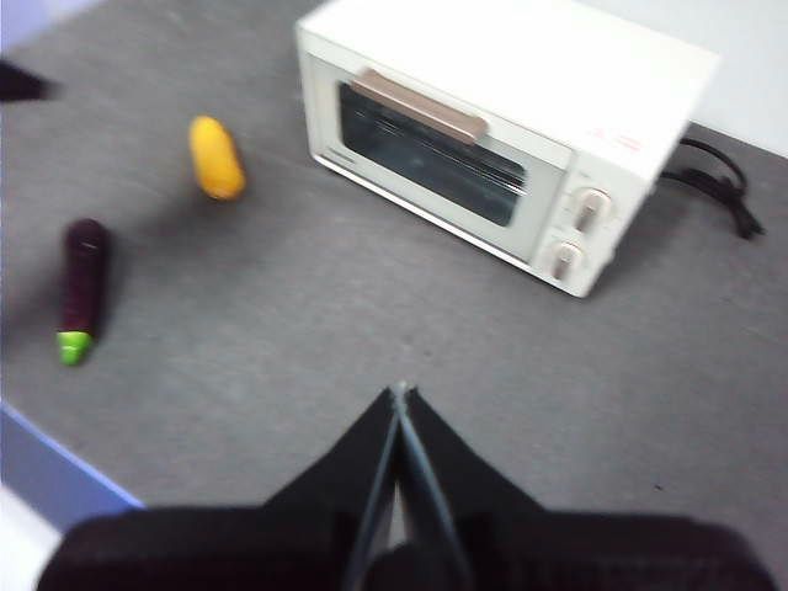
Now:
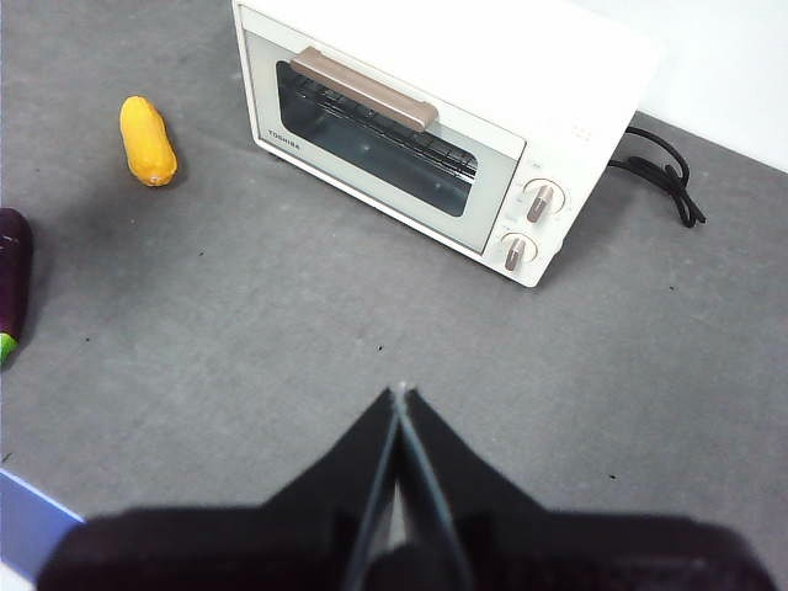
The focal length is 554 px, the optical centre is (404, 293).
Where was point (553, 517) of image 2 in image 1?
on the gripper
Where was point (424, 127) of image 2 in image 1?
[474, 140]
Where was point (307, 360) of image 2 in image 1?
[356, 363]
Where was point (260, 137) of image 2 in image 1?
[319, 153]
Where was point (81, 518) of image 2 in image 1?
[141, 504]
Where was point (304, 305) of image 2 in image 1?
[355, 312]
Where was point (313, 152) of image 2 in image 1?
[368, 166]
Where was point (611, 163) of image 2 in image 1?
[666, 175]
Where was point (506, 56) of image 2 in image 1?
[553, 69]
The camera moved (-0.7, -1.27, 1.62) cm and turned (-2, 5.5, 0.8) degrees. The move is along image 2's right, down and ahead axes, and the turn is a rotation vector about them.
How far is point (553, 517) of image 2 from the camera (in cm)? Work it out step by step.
Same point in image 1: it moves with the camera, so can't triangulate
Depth by eye ≈ 5.8 cm
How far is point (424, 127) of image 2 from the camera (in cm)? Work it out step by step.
Same point in image 1: (474, 140)
Lens distortion: small
Corrected for the turn = (474, 140) rotated by (2, -5.5, -0.8) degrees = (419, 120)
Parallax in y = 120 - 127 = -7 px, too small to triangulate
Depth by eye ≈ 46.6 cm
